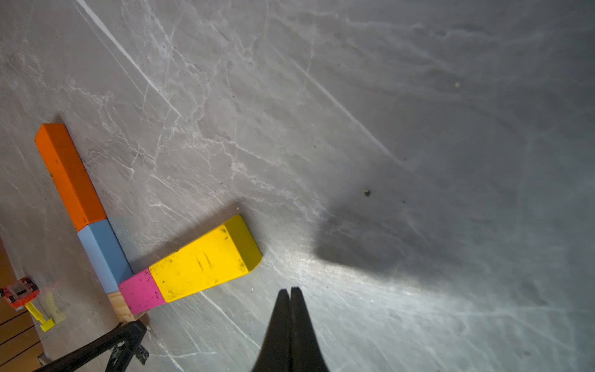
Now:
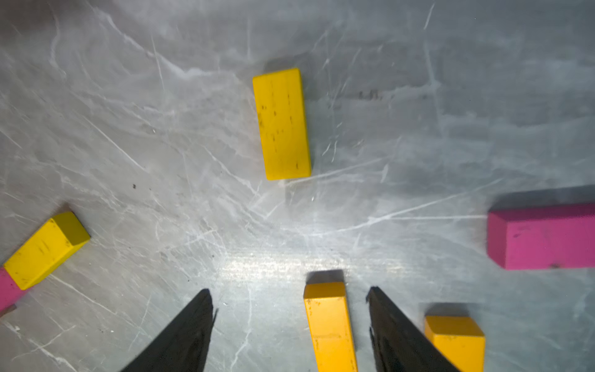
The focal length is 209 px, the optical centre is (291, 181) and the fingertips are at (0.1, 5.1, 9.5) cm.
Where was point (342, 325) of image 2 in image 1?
out of view
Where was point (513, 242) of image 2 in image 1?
out of view
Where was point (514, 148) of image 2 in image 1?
out of view
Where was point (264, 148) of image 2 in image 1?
out of view
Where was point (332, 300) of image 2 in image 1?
out of view
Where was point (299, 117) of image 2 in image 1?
out of view
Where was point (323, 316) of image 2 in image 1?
out of view
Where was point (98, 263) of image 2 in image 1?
[265, 292]
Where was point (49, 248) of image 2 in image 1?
[211, 265]
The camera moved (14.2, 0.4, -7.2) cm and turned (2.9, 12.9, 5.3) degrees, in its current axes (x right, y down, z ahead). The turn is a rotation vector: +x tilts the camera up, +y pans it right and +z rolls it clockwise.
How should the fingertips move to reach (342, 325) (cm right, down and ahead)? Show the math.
Match in image 1: out of view, so can't triangulate
Depth by eye ≈ 14.6 cm
Right of the camera ≈ 3.6 cm
Down from the camera ≈ 9.4 cm
Offset = (right, down, depth) - fingertips = (3.6, 9.4, 14.6) - (0.1, 5.1, 9.5) = (3.5, 4.3, 5.1) cm
Between the fingers? no
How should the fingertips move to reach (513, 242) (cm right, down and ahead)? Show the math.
Match in image 1: out of view, so can't triangulate
Depth by eye ≈ 11.5 cm
Right of the camera ≈ 12.3 cm
Down from the camera ≈ 3.2 cm
Offset = (right, down, depth) - fingertips = (12.3, 3.2, 11.5) - (0.1, 5.1, 9.5) = (12.2, -1.9, 2.0) cm
Between the fingers? no
